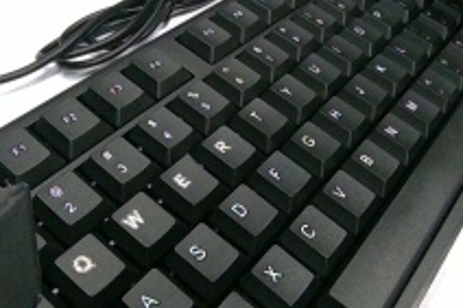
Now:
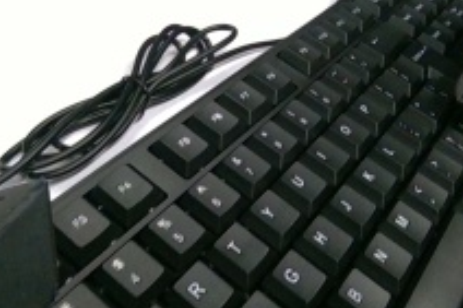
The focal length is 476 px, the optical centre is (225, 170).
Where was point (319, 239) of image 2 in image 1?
[334, 114]
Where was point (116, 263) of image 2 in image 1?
[151, 122]
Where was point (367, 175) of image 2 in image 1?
[380, 68]
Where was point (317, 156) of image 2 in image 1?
[333, 50]
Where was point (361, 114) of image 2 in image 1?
[374, 19]
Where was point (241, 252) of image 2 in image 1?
[262, 120]
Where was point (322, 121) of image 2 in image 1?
[337, 23]
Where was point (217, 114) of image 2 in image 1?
[239, 12]
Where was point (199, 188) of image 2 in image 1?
[224, 69]
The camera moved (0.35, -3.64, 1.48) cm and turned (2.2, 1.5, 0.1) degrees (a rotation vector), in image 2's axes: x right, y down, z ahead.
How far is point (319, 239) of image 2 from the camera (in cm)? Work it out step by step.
Same point in image 1: (334, 114)
Lens distortion: small
Without the rotation = (334, 114) rotated by (-2.2, -1.5, -0.1) degrees = (320, 133)
Disparity in y = 133 - 239 = -106 px
Pixels from centre = 133 - 170 = -37 px
Depth = (focal length * move down - pixels from centre * move ahead) / disparity = (476 * (-3.64) - (-37) * 1.48) / (-106) = (-1732.64 - (-54.76)) / (-106) = -1677.88 / (-106) = 15.8 cm
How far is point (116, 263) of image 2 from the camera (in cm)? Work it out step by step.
Same point in image 1: (151, 122)
Lens distortion: small
Without the rotation = (151, 122) rotated by (-2.2, -1.5, -0.1) degrees = (138, 140)
Disparity in y = 140 - 263 = -123 px
Pixels from centre = 140 - 170 = -30 px
Depth = (focal length * move down - pixels from centre * move ahead) / disparity = (476 * (-3.64) - (-30) * 1.48) / (-123) = (-1732.64 - (-44.4)) / (-123) = -1688.24 / (-123) = 13.7 cm
